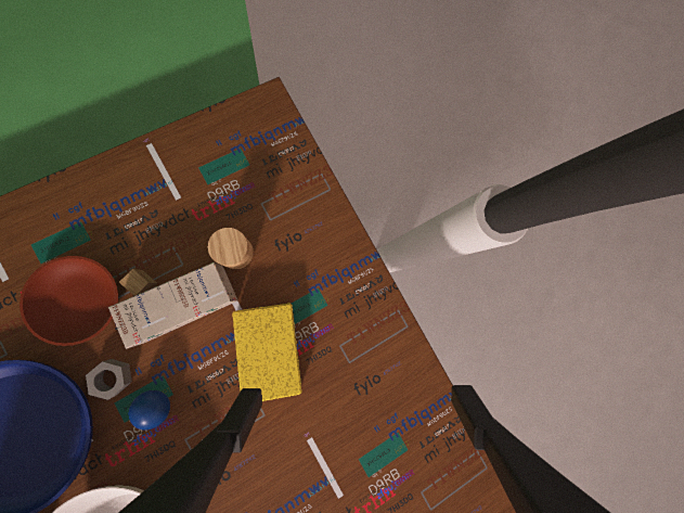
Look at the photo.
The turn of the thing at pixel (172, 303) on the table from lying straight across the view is 25 deg.
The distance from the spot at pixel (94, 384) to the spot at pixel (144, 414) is 0.076m.
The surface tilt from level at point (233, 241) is 0 deg.
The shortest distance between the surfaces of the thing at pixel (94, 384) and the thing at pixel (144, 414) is 0.020m.
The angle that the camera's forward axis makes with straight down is 10 deg.
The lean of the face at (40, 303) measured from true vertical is 51 deg.
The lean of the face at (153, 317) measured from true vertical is 90 deg.
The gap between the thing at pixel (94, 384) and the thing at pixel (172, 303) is 0.031m.
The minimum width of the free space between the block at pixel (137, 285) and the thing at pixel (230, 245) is 0.082m.
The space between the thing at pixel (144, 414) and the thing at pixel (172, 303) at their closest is 0.056m.
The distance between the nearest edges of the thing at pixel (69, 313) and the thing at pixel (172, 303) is 0.005m.
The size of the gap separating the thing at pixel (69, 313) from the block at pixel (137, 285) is 0.006m.
